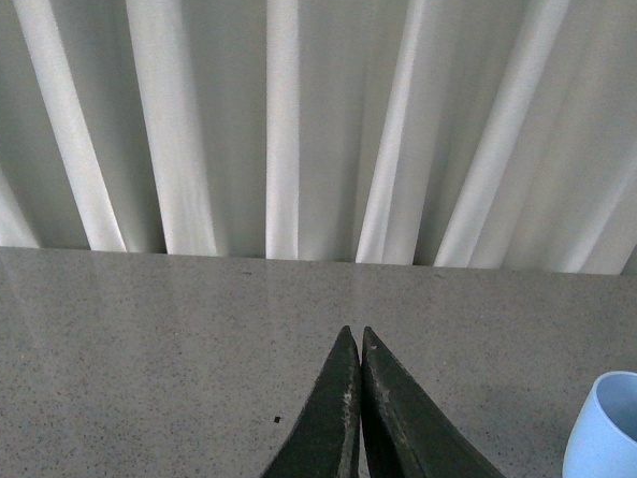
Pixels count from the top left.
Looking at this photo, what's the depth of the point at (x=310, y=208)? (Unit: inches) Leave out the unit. 23.4
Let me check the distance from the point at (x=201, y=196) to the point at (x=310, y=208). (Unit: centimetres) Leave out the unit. 15.1
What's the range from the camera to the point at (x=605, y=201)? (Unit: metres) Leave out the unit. 0.581
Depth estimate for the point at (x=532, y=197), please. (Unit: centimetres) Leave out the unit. 60.3
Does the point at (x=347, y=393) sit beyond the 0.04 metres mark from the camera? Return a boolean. true
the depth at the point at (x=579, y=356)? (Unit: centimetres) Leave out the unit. 49.3
